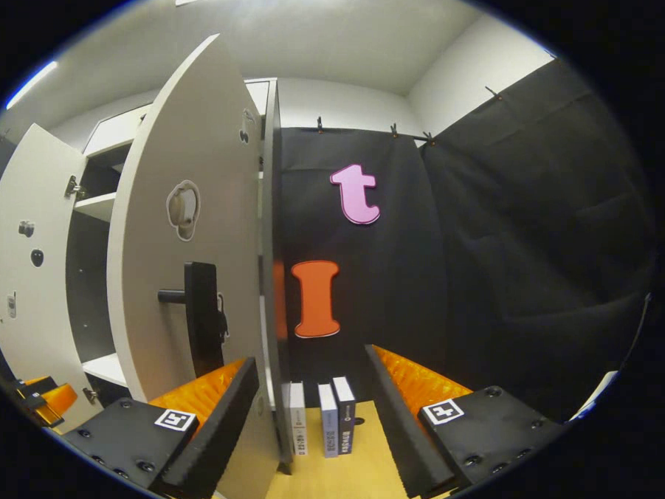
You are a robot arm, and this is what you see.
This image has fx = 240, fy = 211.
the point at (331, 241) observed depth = 0.85 m.
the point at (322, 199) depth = 0.87 m.
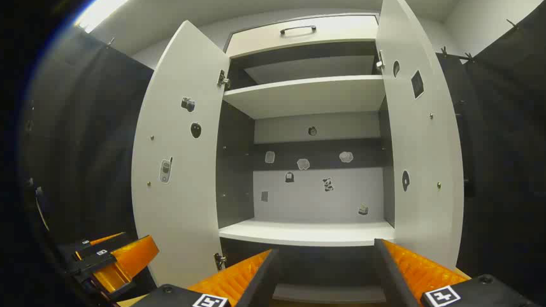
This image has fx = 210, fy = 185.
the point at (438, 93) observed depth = 0.19 m.
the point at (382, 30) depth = 0.40 m.
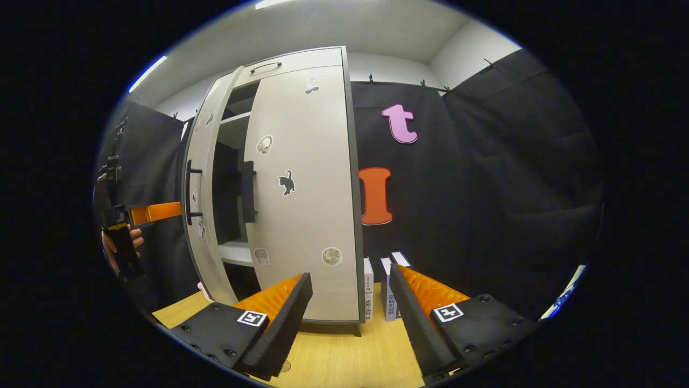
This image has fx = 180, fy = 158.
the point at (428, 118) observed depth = 0.88 m.
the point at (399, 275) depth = 0.12 m.
